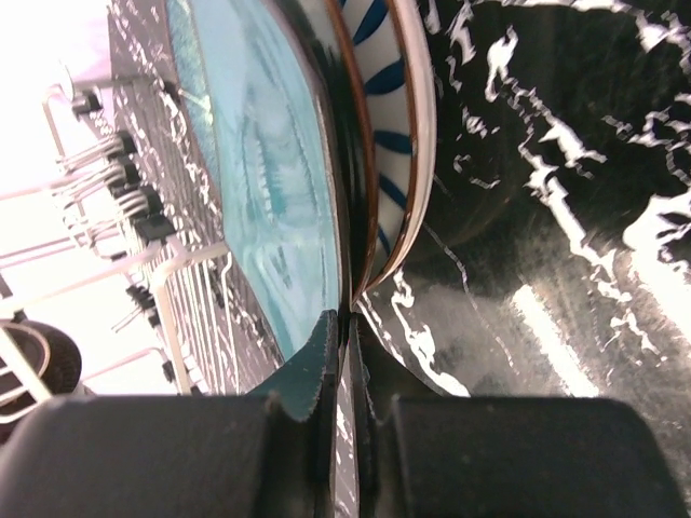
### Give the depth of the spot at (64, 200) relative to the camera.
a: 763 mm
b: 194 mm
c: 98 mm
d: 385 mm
d

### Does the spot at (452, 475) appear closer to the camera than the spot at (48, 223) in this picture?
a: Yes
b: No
a

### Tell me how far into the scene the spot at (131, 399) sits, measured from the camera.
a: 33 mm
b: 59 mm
a

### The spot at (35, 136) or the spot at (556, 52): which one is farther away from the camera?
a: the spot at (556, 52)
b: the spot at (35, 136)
b

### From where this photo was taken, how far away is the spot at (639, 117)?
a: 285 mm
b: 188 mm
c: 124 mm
c

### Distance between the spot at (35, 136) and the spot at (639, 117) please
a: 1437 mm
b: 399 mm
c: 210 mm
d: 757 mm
d

